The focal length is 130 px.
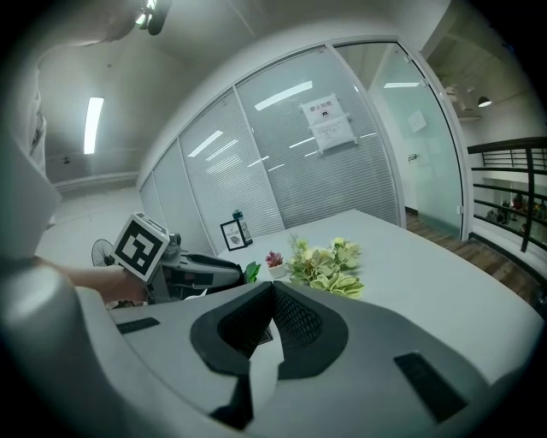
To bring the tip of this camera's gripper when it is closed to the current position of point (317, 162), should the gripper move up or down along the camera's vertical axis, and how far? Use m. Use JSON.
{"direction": "up", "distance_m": 0.524}

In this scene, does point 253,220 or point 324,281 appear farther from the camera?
point 253,220

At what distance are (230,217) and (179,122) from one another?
1736 mm

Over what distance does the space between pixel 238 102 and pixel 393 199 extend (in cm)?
180.0

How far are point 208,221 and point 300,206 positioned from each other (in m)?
1.212

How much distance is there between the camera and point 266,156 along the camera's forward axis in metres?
1.169

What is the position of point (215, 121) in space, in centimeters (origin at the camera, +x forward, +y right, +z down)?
(125.0, -69.3, -114.9)

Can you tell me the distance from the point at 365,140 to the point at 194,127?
1.986 m

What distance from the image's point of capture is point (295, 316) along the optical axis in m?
0.067

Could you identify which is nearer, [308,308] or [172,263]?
[308,308]

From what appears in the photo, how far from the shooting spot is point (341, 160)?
3.162 feet

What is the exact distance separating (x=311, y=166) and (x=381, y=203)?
69.9 centimetres

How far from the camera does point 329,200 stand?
3.541 feet

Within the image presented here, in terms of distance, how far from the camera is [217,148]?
4.339 feet

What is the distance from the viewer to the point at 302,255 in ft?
1.170

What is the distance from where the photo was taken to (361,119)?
80.9 cm

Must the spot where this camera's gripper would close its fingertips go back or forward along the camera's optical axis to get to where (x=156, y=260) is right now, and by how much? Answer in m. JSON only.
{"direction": "forward", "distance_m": 0.020}

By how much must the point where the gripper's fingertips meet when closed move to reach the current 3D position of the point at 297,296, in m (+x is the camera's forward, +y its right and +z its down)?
(-0.033, 0.022, -0.004)

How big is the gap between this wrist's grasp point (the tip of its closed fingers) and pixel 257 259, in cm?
51.9

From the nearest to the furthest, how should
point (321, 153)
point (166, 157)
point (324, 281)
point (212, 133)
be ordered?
point (324, 281), point (321, 153), point (212, 133), point (166, 157)

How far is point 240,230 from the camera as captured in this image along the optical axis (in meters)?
0.855

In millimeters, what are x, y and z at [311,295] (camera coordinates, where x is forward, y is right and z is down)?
(72, 24, 49)

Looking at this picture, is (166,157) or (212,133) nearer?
(212,133)

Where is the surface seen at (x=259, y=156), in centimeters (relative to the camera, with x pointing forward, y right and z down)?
(117.8, -14.2, -59.6)

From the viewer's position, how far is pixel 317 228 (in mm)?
722

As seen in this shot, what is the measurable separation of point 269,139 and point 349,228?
1050mm

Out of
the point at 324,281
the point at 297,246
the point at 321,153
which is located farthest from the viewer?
the point at 321,153
